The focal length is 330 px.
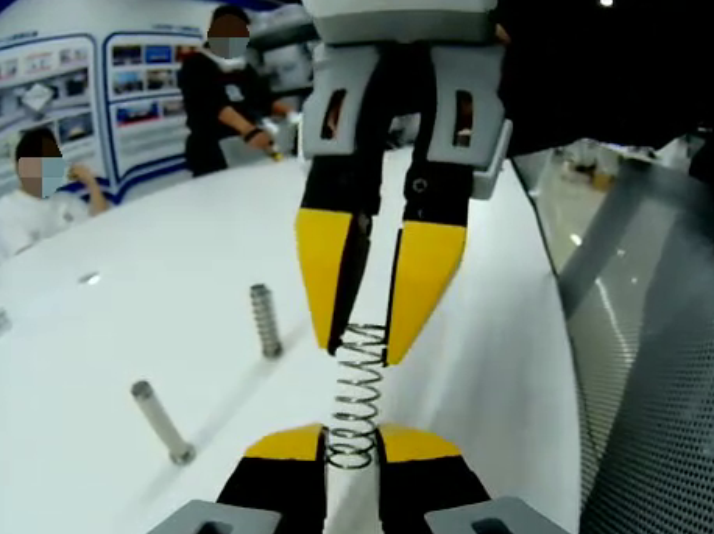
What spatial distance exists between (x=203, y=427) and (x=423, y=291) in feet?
0.548

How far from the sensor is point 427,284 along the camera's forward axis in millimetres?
96

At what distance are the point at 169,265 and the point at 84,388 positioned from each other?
0.241 meters

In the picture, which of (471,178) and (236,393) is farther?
(236,393)

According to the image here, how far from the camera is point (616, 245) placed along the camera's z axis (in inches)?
9.96

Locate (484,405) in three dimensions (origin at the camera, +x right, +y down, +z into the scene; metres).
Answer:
(0.081, 0.087, 0.185)

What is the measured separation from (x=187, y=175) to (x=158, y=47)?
110.5 centimetres

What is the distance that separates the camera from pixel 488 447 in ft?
0.511

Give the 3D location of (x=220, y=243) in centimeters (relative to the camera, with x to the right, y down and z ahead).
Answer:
(-20.4, -3.6, 46.5)

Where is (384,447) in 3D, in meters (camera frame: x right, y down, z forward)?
(0.008, 0.053, 0.086)

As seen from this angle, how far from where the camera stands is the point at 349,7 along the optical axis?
98 millimetres

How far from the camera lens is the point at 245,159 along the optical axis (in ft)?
4.841

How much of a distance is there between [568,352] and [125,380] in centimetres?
35.2

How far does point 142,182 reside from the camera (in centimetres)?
197.4

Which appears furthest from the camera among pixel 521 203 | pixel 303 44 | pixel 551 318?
pixel 303 44

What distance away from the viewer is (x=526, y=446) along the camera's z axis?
0.497ft

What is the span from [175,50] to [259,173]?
1909 mm

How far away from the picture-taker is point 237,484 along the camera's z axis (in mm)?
64

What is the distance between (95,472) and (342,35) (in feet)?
0.898

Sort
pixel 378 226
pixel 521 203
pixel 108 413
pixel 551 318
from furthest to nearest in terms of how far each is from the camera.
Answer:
1. pixel 521 203
2. pixel 378 226
3. pixel 551 318
4. pixel 108 413

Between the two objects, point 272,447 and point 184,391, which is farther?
point 184,391

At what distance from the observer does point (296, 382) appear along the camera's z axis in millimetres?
213
